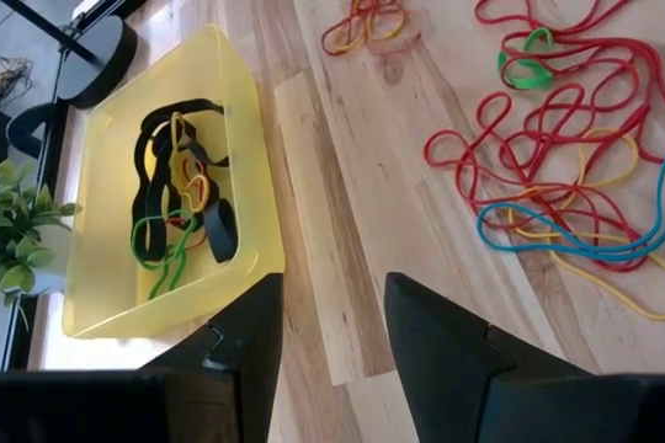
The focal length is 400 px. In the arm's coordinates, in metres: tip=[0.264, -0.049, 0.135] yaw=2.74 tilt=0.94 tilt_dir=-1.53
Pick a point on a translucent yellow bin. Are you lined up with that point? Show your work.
Translucent yellow bin: pixel (202, 71)
Spot straight below the gripper: (459, 359)
Offset right in the picture ≈ -0.194 m
Offset up in the picture ≈ 0.290 m
Picture right, in the arm's axes = (cos(yaw), sin(yaw)) = (cos(2.74), sin(2.74)) = (-0.920, 0.391)
Picture up, in the arm's axes = (-sin(yaw), cos(yaw)) = (-0.391, -0.920)
Move = offset right × picture right + offset up × picture up = -0.194 × (-0.920, 0.391) + 0.290 × (-0.391, -0.920) = (0.065, -0.343) m
Goal = tip + move = (0.264, -0.049) + (0.065, -0.343) = (0.329, -0.392) m
Distance to move = √(0.065² + (-0.343)²) = 0.349 m
Lined up (within 0.02 m)? 0.349 ≥ 0.02, so no
